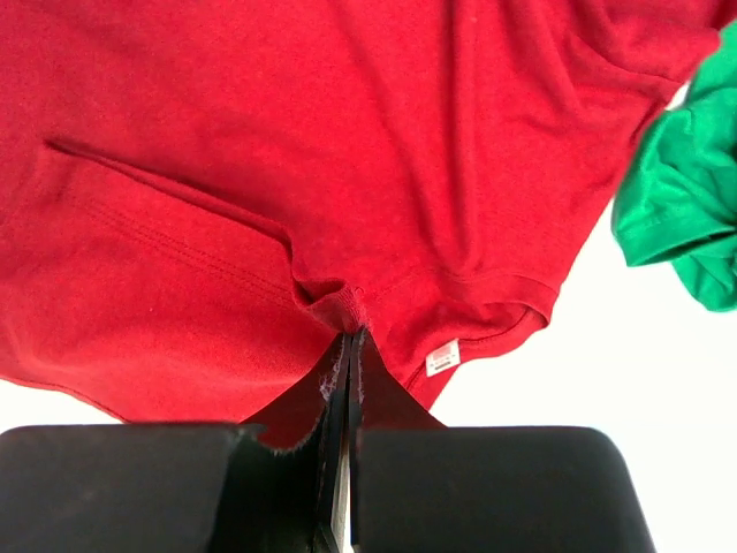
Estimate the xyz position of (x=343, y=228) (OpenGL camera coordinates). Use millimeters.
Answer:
(-15, 29, -260)

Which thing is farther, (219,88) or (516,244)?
(516,244)

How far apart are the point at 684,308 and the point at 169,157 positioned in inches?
16.44

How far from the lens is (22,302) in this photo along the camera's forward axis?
208 millimetres

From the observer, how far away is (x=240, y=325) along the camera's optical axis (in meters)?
0.19

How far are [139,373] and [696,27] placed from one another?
1.092 ft

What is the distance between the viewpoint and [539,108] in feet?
0.83

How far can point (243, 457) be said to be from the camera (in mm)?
36

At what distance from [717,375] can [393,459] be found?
50.8 centimetres

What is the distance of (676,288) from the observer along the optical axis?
1.230 ft

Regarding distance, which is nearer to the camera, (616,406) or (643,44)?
(643,44)

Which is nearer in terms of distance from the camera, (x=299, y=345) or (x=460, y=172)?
(x=299, y=345)

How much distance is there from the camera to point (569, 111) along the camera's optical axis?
248mm

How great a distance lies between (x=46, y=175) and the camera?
208mm

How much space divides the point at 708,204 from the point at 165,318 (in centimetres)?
34.0

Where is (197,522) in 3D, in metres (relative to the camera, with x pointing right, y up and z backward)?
(-0.011, -0.016, -0.030)

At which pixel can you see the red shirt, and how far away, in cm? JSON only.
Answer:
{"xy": [288, 150], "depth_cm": 23.2}

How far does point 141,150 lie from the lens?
8.43 inches
